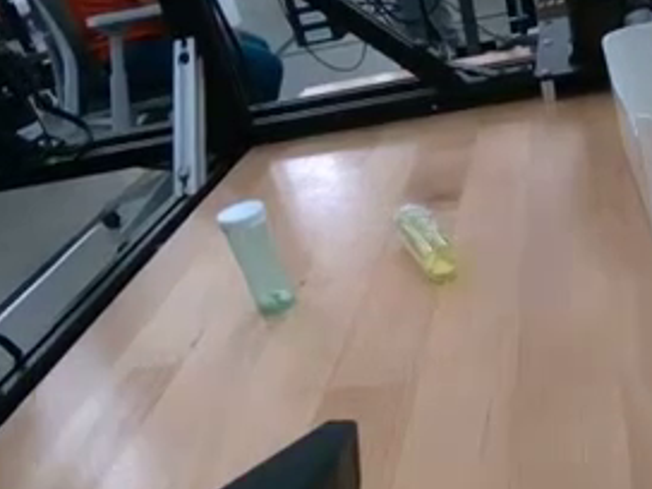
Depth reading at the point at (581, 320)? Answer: 37.0 centimetres
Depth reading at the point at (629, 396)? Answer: 30.8 centimetres
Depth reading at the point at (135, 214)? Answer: 71.4 centimetres
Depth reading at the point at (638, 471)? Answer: 27.1 centimetres
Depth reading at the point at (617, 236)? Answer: 43.4 centimetres
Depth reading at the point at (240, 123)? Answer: 80.4 centimetres
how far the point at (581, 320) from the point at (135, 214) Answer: 44.8 centimetres
